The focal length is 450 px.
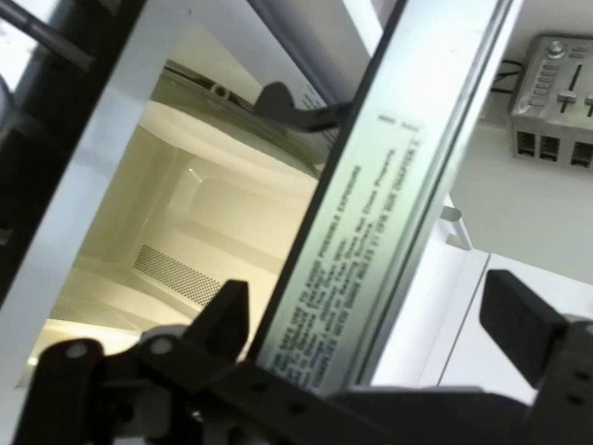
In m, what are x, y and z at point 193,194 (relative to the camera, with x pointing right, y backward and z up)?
(-0.133, -0.573, 0.036)

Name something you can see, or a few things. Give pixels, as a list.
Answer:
- black latch hook (298, 117)

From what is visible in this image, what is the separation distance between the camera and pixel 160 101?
321 mm

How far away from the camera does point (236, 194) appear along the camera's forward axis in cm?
55.4

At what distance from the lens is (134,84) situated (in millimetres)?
193

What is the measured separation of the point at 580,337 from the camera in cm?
11.0

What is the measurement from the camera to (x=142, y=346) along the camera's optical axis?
10.6cm

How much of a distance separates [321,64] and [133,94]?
6.78 inches

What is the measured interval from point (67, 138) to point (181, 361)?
93 millimetres

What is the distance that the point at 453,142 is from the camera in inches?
5.14

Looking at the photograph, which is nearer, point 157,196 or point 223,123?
point 223,123

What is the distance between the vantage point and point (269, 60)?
0.283 m

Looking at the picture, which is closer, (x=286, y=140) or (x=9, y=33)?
(x=9, y=33)

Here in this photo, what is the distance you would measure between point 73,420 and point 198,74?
0.894 feet

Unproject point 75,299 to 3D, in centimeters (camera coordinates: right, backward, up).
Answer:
(-22.1, -44.0, -7.7)

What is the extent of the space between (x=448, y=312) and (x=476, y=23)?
761mm

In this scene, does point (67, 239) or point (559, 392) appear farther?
point (67, 239)

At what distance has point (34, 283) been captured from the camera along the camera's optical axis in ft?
0.524
